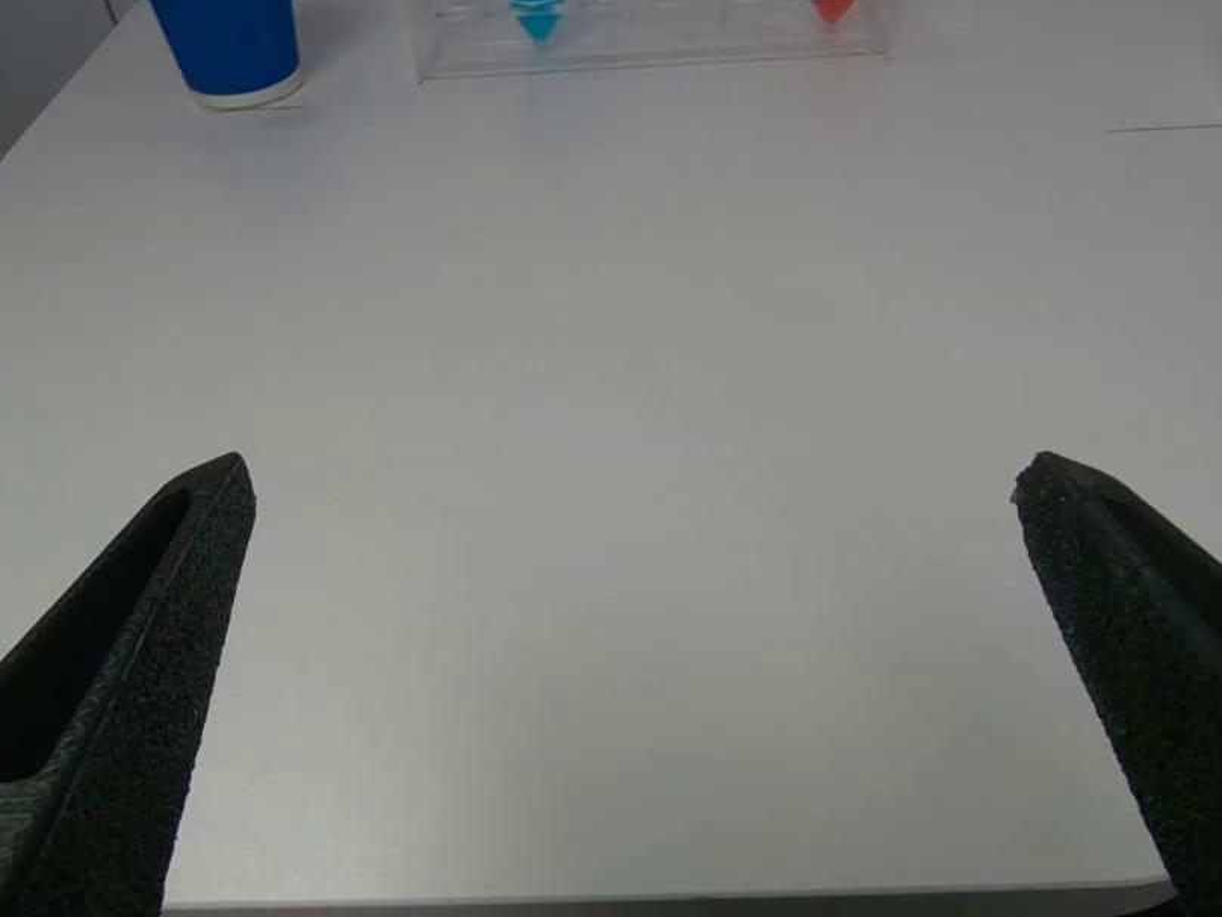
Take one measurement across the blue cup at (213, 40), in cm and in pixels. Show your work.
Actual size ≈ 6.2 cm
Edge pixels: (167, 40), (297, 40)
Size in the image = 297 - 167 = 130 px
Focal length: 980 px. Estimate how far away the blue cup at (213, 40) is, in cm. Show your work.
Distance from the camera = focal length · actual size / size in the image = 980 · 6.2 / 130 = 46.7 cm
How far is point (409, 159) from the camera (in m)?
0.444
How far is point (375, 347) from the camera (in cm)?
34.5
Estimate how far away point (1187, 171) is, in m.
0.393
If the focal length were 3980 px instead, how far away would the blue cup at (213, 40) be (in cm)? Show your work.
Distance from the camera = focal length · actual size / size in the image = 3980 · 6.2 / 130 = 189.8 cm
